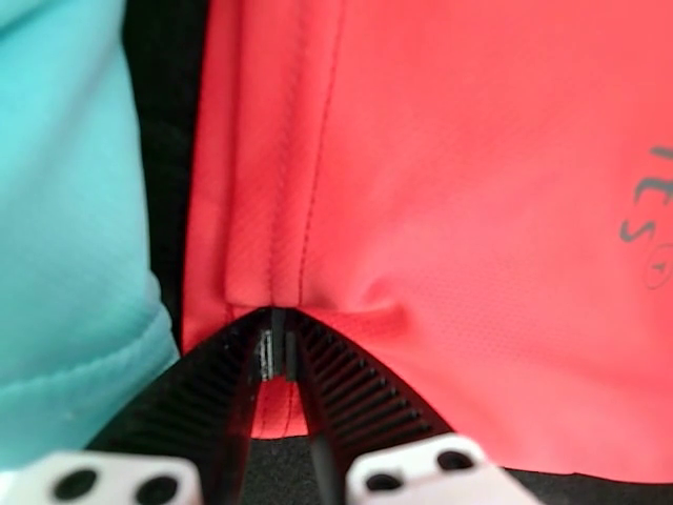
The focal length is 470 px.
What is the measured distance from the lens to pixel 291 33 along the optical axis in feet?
0.372

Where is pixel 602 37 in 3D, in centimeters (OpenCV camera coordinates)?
(7.9, -6.5, 14.1)

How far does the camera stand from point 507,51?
0.438 feet

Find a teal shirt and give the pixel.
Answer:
[63, 210]

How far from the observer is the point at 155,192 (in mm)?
125

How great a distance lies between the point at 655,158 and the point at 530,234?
0.051m

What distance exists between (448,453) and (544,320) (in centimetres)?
10.1

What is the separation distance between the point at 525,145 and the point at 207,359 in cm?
10.9

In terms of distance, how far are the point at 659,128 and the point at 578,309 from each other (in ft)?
0.213

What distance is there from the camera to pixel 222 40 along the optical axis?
11.5 cm

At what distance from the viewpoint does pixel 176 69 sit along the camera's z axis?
0.391 ft

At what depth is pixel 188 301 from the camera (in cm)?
12.9

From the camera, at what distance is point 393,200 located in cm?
13.4

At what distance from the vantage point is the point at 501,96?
13.6 cm

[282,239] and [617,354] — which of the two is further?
[617,354]

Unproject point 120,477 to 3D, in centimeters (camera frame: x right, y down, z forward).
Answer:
(-3.2, 3.2, 7.0)

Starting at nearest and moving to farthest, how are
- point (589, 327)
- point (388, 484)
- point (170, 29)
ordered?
point (388, 484), point (170, 29), point (589, 327)

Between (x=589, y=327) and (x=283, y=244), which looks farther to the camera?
(x=589, y=327)
